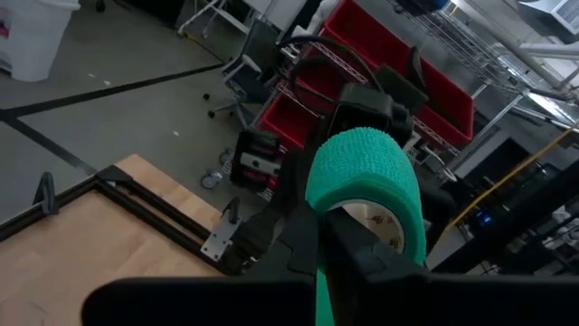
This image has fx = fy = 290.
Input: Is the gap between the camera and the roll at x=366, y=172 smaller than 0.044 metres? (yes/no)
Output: no
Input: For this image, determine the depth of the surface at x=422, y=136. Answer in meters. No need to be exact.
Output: about 2.1 metres
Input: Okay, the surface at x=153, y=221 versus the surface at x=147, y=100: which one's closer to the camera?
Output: the surface at x=153, y=221
